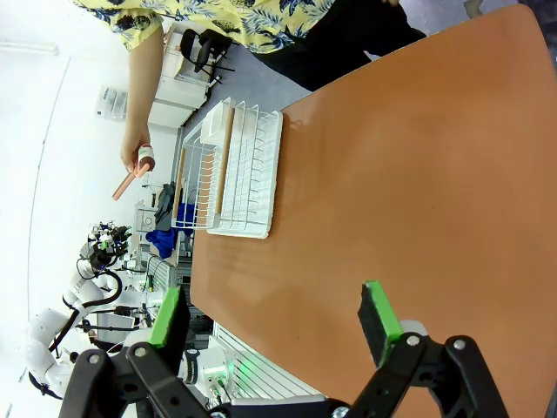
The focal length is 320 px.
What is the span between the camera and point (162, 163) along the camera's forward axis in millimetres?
4425

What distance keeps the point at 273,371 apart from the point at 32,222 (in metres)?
4.12

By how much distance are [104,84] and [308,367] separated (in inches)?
190.21

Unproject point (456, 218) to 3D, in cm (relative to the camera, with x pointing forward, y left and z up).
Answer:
(35.5, -22.4, -0.4)

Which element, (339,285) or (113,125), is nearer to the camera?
(339,285)

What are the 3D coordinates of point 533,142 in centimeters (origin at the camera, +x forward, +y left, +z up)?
(27.0, -29.3, 8.4)

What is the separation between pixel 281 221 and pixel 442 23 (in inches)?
50.92

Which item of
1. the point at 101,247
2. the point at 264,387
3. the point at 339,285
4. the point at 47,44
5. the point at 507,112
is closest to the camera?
the point at 507,112

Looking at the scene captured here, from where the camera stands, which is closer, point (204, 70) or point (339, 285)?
point (339, 285)

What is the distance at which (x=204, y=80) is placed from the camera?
12.959 feet

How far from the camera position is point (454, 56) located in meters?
0.37

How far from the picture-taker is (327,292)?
0.54 m

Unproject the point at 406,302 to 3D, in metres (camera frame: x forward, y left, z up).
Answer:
(0.402, -0.176, -0.121)

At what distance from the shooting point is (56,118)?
138.17 inches

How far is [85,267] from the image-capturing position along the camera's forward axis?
1049mm

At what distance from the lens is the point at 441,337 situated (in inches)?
13.50

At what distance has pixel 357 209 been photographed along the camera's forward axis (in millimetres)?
511

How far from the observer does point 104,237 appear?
1104 mm

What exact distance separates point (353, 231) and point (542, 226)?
303mm

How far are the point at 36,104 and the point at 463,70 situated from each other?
16.225 feet

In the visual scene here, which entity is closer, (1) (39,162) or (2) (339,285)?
(2) (339,285)

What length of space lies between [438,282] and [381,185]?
0.584 feet

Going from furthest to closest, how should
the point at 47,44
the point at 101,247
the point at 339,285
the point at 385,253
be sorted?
the point at 47,44 → the point at 101,247 → the point at 339,285 → the point at 385,253
